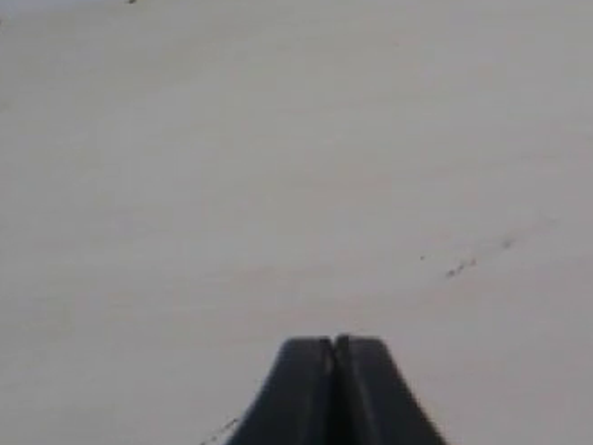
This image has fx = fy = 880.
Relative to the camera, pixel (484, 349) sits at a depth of 335 mm.
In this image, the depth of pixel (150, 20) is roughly 642 mm.
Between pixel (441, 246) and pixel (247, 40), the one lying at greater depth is pixel (247, 40).
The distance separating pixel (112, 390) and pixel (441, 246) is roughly 150 mm.
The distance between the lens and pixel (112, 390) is 368 mm.
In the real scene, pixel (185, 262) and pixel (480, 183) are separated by 143 mm, point to point.
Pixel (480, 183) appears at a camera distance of 410 mm.
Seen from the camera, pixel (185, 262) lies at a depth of 419 mm.
